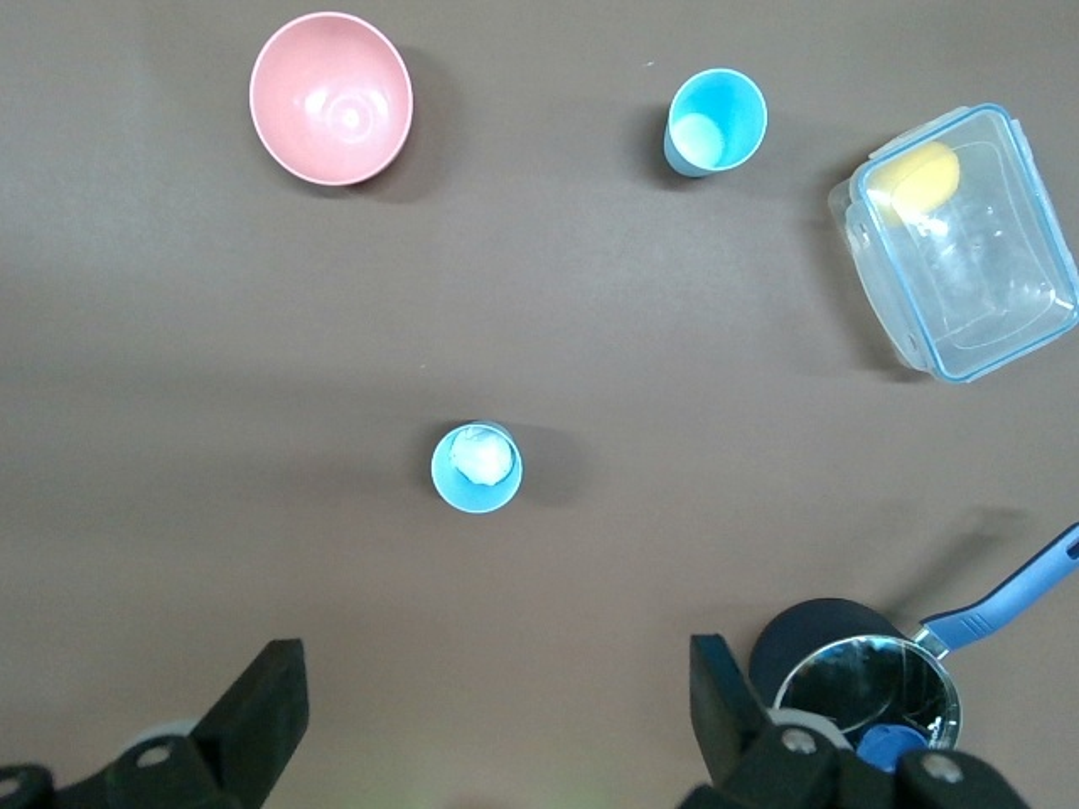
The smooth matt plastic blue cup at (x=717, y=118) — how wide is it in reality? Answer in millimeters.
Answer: 84 mm wide.
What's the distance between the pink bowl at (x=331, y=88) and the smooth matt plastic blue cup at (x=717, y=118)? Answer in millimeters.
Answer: ~342 mm
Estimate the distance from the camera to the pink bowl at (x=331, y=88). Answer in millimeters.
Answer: I'd say 571 mm.
